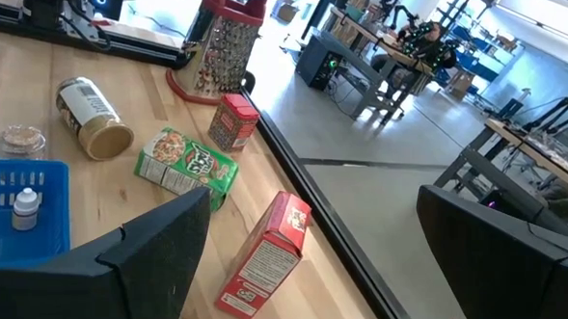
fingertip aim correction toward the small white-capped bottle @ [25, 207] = Left 26 cm, then down 10 cm.
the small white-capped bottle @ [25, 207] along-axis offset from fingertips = 15 cm.
